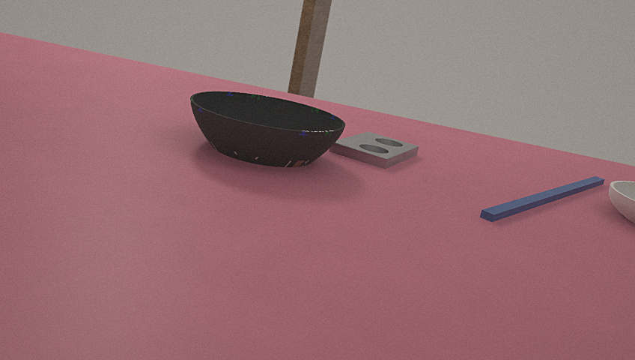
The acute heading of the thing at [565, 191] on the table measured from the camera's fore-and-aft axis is 39°.
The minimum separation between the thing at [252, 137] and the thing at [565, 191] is 11 cm.
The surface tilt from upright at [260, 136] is 23°.
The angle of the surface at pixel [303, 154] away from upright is 35°.
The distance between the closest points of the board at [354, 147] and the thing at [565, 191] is 9 cm.
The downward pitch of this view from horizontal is 17°.
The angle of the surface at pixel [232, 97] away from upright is 15°.
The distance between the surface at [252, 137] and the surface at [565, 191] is 26 cm.
